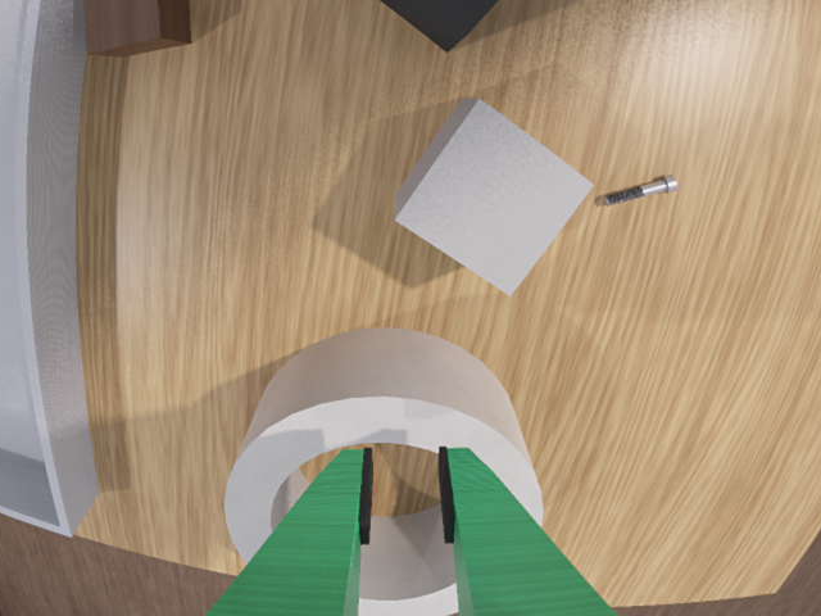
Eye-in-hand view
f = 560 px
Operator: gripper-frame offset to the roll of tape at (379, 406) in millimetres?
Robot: 7 to the left; 5 up; 19 forward
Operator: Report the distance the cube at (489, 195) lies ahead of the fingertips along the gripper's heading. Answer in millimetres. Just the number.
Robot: 28
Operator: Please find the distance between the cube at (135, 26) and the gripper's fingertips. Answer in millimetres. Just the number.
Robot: 145
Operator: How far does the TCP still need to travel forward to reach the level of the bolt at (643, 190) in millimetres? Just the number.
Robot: 62
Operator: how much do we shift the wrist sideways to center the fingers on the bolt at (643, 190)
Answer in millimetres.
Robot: 83 to the right
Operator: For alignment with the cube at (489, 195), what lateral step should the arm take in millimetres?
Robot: 23 to the right
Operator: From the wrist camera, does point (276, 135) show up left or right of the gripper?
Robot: left
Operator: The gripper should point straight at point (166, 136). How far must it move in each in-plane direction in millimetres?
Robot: 81 to the left; 79 up
